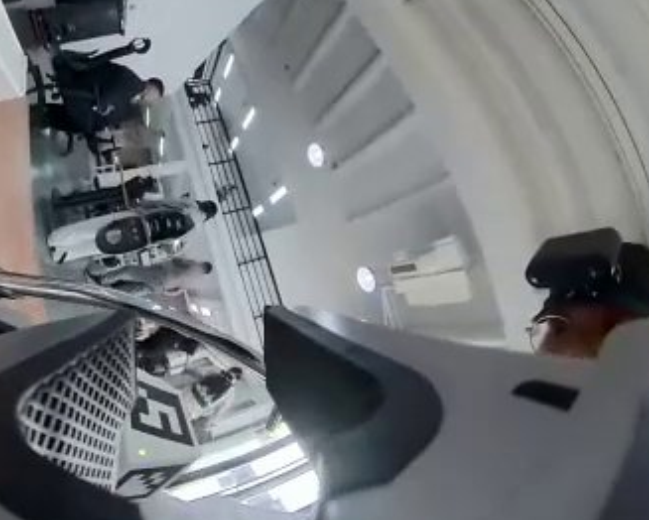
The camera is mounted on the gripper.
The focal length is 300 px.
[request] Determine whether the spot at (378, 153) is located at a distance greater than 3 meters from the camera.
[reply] yes
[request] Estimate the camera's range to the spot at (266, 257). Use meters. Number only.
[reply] 7.54
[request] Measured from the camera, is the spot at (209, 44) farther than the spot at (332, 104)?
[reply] no
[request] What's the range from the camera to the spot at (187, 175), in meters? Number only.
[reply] 6.24
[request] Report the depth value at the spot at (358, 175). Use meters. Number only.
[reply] 7.99
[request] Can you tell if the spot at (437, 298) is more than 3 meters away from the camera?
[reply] yes
